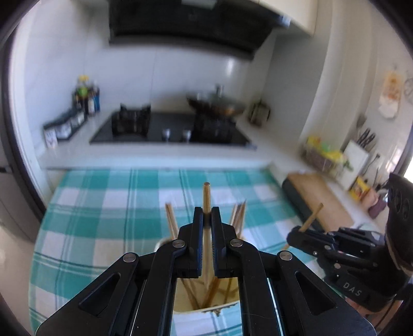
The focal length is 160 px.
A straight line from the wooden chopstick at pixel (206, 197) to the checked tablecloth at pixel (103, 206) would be 15.2 inches long.
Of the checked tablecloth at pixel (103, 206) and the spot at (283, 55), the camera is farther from the spot at (283, 55).
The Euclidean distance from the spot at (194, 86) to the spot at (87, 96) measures 26.8 inches.
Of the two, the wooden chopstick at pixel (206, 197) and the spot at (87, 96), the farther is the spot at (87, 96).
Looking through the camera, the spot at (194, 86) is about 36.9 inches away.
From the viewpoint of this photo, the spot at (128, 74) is 30.4 inches away.
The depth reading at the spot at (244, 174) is 25.1 inches.
